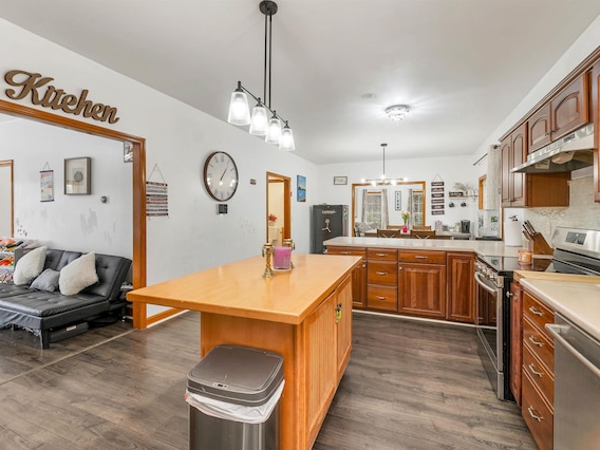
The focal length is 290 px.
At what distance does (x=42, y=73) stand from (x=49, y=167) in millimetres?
2390

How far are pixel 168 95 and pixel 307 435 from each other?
3541mm

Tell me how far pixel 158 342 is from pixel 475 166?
265 inches

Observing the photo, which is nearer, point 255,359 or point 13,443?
point 255,359

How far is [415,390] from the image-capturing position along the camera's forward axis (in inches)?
80.0

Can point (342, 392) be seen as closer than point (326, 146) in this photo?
Yes

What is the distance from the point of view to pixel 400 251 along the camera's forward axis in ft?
11.1

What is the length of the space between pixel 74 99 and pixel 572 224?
418 cm

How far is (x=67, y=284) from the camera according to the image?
325cm

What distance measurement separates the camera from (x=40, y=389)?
213 centimetres

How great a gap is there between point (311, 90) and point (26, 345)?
12.3 feet

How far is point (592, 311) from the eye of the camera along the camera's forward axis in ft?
3.47

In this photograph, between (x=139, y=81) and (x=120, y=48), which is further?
(x=139, y=81)

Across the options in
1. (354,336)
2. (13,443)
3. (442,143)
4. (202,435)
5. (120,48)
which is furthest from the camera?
(442,143)

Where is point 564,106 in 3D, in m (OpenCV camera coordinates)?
(1.71, -0.77, 1.82)

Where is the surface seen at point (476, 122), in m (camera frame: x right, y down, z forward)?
(2.56, -1.49, 4.12)

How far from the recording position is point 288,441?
1333 millimetres

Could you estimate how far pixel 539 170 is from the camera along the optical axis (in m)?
2.26

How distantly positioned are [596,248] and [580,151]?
60 cm

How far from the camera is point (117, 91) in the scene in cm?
284

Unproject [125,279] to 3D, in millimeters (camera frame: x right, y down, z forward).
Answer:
(-2091, 653, 3548)

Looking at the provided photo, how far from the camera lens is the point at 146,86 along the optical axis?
3117mm

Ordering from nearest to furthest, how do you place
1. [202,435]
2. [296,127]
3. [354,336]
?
[202,435] < [354,336] < [296,127]
